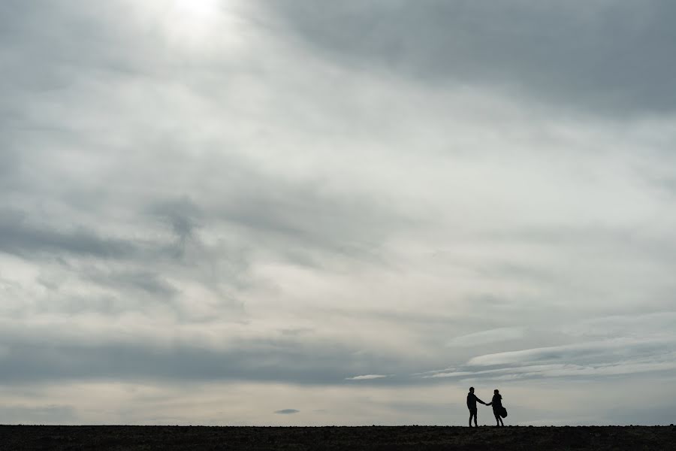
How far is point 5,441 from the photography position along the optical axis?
144 feet

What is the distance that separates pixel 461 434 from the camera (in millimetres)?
41406

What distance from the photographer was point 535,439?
3909 centimetres

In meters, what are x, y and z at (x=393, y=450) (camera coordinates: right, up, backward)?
(3.23, -13.00, -37.62)

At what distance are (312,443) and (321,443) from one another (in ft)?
1.82

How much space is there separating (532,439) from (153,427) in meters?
27.9

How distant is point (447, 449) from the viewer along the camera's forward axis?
37.1m

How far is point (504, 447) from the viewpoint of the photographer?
36.9 meters

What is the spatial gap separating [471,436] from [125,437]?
2290 centimetres

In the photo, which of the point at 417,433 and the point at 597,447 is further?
the point at 417,433

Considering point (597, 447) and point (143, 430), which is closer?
point (597, 447)

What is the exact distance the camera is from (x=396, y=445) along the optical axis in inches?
1537

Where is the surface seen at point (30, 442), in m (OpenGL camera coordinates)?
(-20.44, -14.40, -43.28)

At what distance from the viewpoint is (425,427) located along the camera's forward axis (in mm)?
47031

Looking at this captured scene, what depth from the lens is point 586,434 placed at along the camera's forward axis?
132 feet

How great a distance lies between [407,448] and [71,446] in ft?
70.5

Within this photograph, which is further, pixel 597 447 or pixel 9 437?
pixel 9 437

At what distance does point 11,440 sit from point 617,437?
39149mm

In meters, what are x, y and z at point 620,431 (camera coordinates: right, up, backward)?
(17.78, -12.95, -41.06)

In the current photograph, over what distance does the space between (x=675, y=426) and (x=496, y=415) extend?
1147cm

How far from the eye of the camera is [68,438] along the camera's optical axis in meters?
44.4
